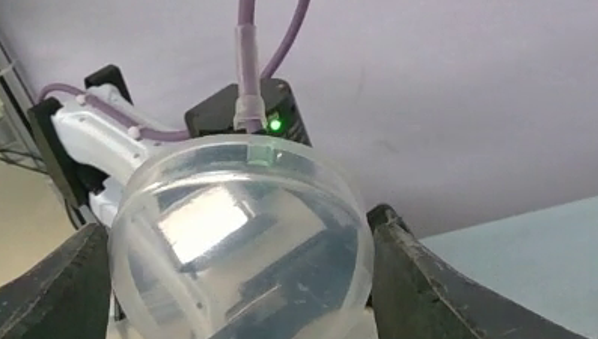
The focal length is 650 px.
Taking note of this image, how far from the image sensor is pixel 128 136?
0.503 metres

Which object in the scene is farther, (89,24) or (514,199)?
(514,199)

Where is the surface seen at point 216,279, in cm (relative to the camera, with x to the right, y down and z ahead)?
(-1.8, 2.4, 14.2)

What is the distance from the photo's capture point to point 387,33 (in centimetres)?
77.0

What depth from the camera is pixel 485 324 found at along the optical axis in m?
0.089

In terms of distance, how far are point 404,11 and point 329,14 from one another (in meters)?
0.086

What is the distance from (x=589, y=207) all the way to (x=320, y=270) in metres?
0.749

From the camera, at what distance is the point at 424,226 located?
0.910 metres

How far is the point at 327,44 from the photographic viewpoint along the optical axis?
77.7cm

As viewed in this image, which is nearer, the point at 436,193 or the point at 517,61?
the point at 517,61

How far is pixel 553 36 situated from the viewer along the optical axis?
77.3cm

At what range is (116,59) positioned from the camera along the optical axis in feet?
2.569

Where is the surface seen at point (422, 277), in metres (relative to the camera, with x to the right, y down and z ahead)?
(0.020, 0.018, 0.108)

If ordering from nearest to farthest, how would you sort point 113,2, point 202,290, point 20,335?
point 20,335 < point 202,290 < point 113,2

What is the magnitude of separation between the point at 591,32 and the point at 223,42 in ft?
1.398

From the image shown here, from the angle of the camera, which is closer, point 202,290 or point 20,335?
point 20,335

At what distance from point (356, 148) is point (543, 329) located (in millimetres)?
761

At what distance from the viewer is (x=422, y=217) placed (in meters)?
0.902

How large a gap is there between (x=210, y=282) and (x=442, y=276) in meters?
0.055

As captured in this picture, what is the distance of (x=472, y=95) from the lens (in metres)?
0.811

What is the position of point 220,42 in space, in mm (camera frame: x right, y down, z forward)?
(-95, -152, 773)

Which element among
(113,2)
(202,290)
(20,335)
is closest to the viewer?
(20,335)

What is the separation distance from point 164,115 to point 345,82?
0.760 ft
